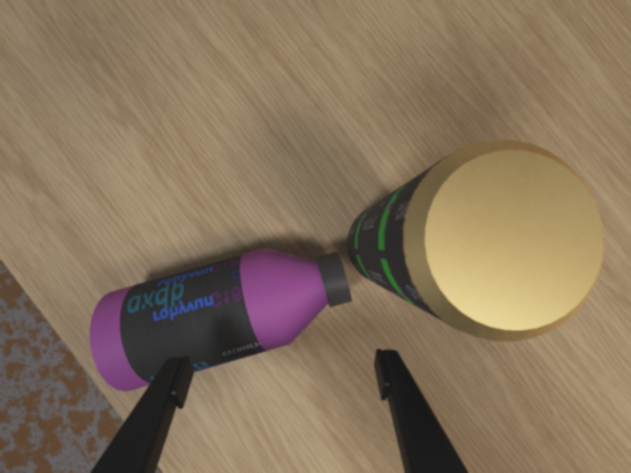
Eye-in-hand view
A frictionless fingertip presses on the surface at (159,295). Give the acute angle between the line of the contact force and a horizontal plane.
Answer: about 47 deg
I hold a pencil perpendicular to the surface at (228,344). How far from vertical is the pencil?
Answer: about 30 deg
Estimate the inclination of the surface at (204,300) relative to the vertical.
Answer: about 68 deg
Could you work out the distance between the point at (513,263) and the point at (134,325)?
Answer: about 16cm
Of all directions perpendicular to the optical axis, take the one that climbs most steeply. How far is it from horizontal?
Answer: about 2 deg
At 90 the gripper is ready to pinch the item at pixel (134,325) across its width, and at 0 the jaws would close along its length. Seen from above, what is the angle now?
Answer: about 14 deg
